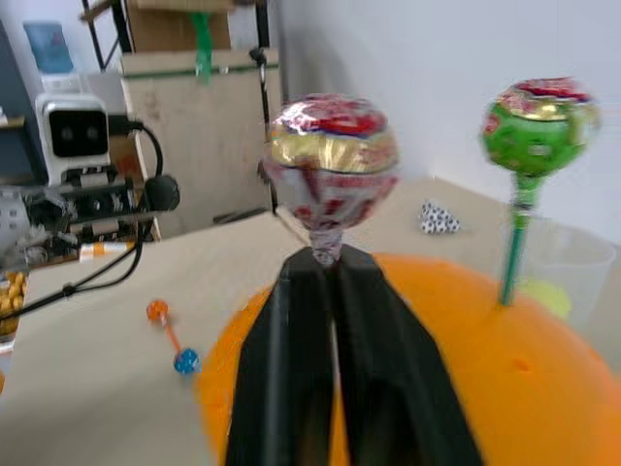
- what is distance of the spot at pixel [310, 179] to the camera
[A] 34.6 cm
[B] 71.6 cm
[C] 8.1 cm
[D] 16.7 cm
- [C]
- Which of the spot at pixel [315, 181] and the spot at pixel [441, 229] is at the front, depth-wise?
[A] the spot at pixel [315, 181]
[B] the spot at pixel [441, 229]
- [A]
- Could you estimate how far the spot at pixel [348, 191] is from the camera?
[A] 8.1 cm
[B] 17.1 cm
- [A]
- How far apart are the spot at pixel [441, 229] and the spot at pixel [310, 179] in real space, point to point?
[A] 120.6 cm
[B] 27.6 cm
[C] 57.7 cm
- [C]
- What is the depth value of the spot at pixel [320, 328]?
[A] 3.5 cm
[B] 6.7 cm
[C] 12.9 cm
[D] 24.8 cm
- [B]
- How far back from the lens is the spot at pixel [451, 220]?
[A] 99.9 cm
[B] 61.5 cm
- [B]
- What's the depth to the spot at pixel [289, 172]?
[A] 5.3 cm
[B] 3.4 cm
[C] 8.2 cm
[D] 2.2 cm
- [C]
- Estimate how far the spot at pixel [315, 181] lies from the spot at pixel [451, 220] in the physical scene.
[A] 32.4 cm
[B] 189.1 cm
[C] 58.4 cm
[D] 105.1 cm
- [C]
